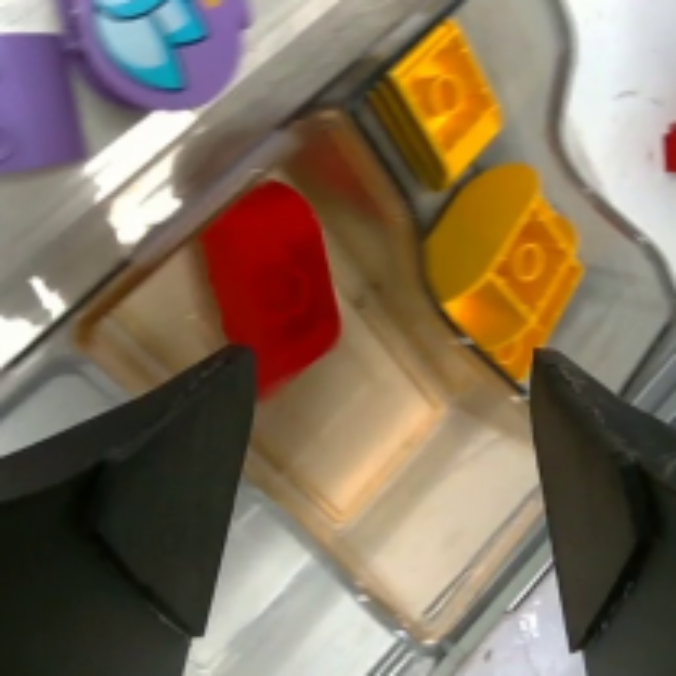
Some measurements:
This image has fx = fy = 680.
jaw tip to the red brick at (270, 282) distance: 6.8 cm
